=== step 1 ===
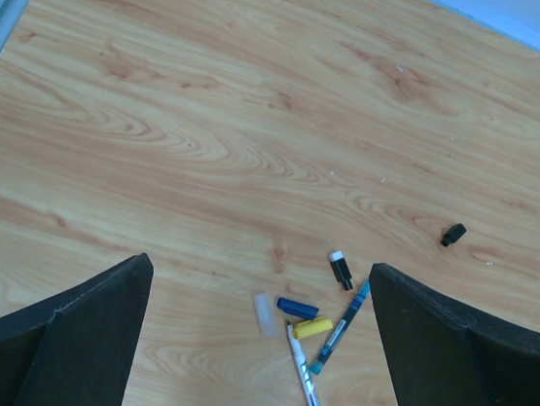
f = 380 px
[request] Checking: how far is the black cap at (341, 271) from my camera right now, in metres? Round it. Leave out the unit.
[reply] 0.39
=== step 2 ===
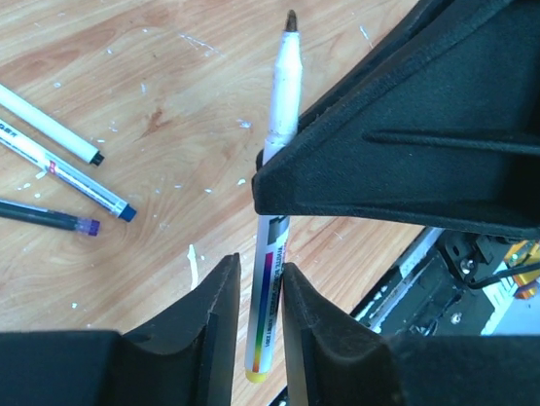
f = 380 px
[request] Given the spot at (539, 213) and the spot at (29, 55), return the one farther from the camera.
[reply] spot at (29, 55)
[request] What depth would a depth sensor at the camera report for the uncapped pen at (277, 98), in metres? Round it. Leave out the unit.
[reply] 0.10
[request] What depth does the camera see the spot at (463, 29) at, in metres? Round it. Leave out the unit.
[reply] 0.09
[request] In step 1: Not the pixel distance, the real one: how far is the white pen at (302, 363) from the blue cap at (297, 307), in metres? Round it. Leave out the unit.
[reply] 0.05
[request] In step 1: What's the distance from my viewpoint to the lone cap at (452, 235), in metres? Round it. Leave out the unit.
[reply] 0.44
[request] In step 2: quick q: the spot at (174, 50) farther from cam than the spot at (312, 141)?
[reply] yes
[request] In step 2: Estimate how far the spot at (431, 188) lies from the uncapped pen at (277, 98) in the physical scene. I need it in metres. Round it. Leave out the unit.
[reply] 0.05
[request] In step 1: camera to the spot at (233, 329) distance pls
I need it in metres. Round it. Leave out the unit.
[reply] 0.36
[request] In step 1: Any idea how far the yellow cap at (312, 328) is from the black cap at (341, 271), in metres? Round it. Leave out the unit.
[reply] 0.07
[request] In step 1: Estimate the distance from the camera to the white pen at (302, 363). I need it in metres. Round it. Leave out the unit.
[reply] 0.36
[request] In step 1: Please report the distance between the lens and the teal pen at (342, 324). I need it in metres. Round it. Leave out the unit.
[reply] 0.38
